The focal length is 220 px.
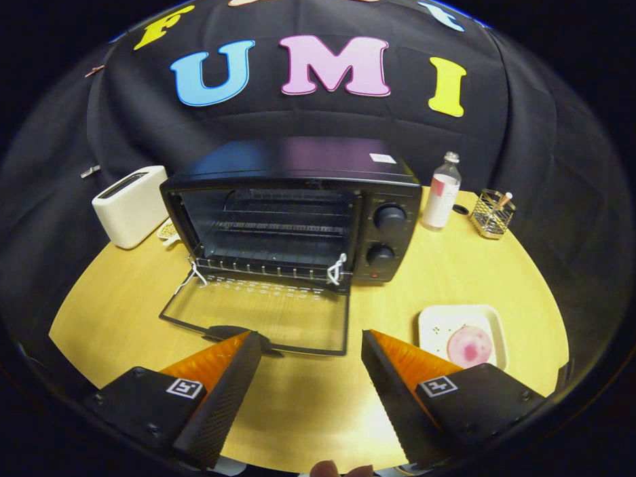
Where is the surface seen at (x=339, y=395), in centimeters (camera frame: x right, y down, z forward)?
(2.8, 21.7, 20.4)

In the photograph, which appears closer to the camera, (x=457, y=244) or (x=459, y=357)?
(x=459, y=357)

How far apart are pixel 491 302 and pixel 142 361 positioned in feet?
1.93

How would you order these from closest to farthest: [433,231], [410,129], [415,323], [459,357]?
[459,357], [415,323], [433,231], [410,129]

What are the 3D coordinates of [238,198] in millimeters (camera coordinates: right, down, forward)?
(-173, -102, 460)

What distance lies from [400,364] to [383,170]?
22.5 cm

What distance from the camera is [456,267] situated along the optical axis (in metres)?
0.36

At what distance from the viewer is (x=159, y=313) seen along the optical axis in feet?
0.95

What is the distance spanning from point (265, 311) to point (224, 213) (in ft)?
0.81

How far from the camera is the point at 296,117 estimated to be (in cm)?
64.1

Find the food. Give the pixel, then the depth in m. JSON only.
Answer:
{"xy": [470, 345], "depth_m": 0.225}

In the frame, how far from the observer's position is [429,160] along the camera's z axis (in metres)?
0.73

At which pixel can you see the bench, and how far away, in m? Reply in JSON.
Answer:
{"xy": [467, 271], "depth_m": 0.351}

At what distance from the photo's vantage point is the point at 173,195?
26.6cm

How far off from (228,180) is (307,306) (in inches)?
9.01

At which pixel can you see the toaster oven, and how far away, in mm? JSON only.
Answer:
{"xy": [290, 210], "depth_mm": 458}

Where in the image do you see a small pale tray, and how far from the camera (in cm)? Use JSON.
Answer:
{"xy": [431, 325], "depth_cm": 26.7}

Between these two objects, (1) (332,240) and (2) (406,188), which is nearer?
(2) (406,188)

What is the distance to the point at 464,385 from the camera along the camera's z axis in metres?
0.05

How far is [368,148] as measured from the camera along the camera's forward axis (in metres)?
0.31

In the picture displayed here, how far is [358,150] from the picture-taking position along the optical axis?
11.95 inches
